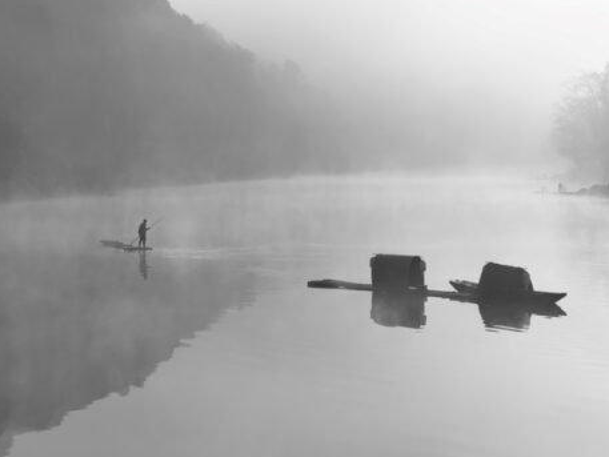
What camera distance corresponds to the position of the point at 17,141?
261 ft

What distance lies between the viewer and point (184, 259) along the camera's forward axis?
4542 centimetres

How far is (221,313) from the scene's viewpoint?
2925 centimetres

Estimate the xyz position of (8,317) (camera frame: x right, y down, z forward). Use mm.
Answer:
(-8407, 2530, 27943)

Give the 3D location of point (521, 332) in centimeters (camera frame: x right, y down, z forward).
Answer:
(587, 280, 2668)

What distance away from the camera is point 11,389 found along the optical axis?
1894 centimetres

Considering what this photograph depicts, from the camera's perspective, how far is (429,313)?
1188 inches

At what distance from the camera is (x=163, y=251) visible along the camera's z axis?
161 ft

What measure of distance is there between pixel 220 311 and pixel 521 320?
894 cm

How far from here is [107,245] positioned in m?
50.3

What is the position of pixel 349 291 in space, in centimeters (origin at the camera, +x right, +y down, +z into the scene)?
(163, 224, 3539)

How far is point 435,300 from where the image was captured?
33.5 m

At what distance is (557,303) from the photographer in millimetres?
32466
